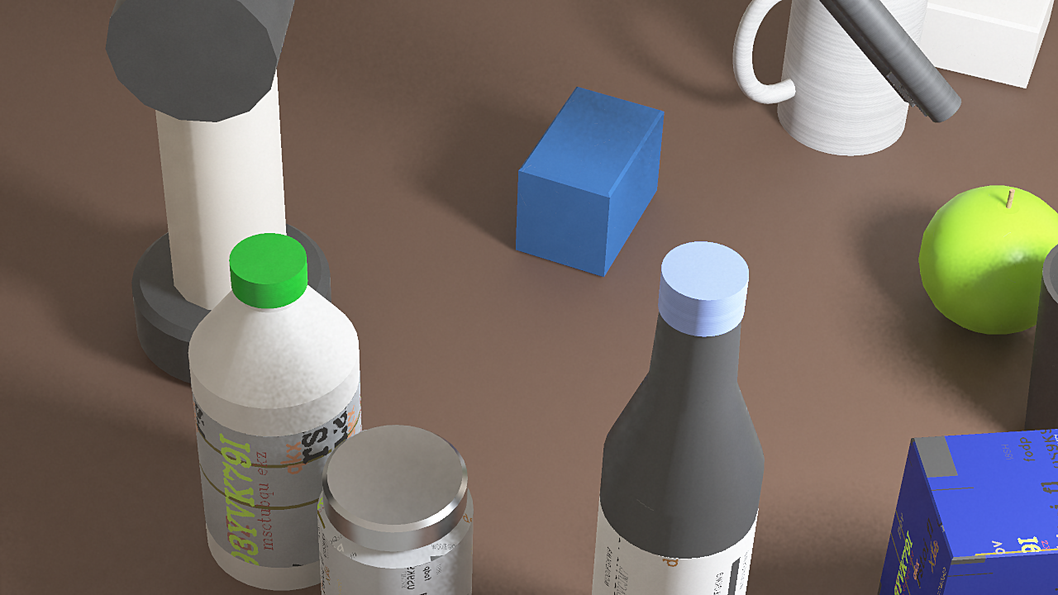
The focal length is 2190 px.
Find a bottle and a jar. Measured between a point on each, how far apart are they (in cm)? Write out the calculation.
Bottle: at (270, 412), depth ≈ 86.5 cm
Jar: at (395, 516), depth ≈ 83.0 cm
Gap in the image plane ≈ 6.3 cm
Depth gap = 86.5 - 83.0 = 3.5 cm
Total distance = √(gap in the image plane² + depth gap²) = √(6.3² + 3.5²) = 7.2 cm
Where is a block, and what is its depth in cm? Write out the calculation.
Pixel: (588, 181)
Edges: (561, 264), (613, 96)
Size in pixels = √((613 - 561)² + (264 - 96)²) = 176 px
Physical size ≈ 9.0 cm
Distance = focal length × physical size / size in pixels = 2190 × 9.0 / 176 = 112.0 cm
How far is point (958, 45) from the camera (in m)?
1.211
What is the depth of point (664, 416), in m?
0.780
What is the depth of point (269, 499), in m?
0.899
